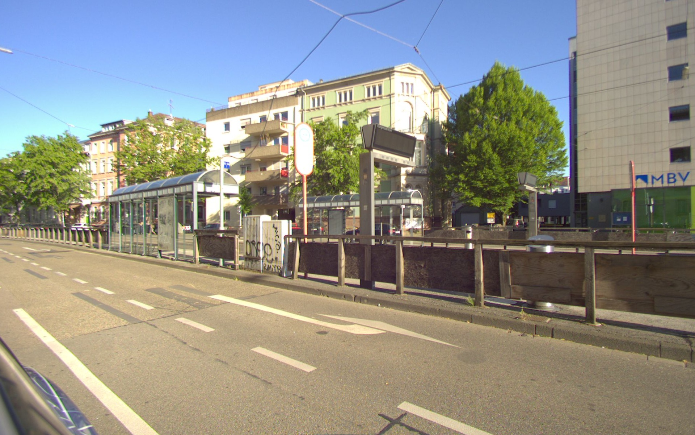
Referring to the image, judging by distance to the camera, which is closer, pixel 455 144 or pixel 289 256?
pixel 289 256

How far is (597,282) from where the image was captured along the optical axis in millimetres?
4466

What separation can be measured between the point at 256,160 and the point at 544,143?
103ft

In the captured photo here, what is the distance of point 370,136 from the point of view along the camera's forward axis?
7.20 m

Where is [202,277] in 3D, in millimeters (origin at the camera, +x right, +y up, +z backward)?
(-3674, -1561, -9479)

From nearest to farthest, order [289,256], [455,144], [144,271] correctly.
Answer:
[289,256]
[144,271]
[455,144]

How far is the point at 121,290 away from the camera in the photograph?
774 cm

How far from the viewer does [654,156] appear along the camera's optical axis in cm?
3021

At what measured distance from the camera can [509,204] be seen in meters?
31.1

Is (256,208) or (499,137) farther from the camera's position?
(256,208)

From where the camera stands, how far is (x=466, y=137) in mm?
29985

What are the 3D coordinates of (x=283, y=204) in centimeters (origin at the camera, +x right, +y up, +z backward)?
(-661, 130, -4083)

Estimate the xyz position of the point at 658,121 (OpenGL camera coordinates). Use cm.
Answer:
(2636, 763, -3009)

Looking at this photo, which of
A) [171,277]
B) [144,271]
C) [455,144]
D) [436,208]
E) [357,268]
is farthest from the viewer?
[436,208]

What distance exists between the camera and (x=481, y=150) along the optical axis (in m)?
28.5

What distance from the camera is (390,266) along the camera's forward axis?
6.65 m

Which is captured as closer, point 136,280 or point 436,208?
point 136,280

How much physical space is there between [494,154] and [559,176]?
9.63 m

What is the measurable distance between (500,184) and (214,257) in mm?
26937

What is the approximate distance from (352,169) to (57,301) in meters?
24.9

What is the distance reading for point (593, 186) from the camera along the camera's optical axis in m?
33.0

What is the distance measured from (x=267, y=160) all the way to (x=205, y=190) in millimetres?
31956

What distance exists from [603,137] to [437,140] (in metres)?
15.1
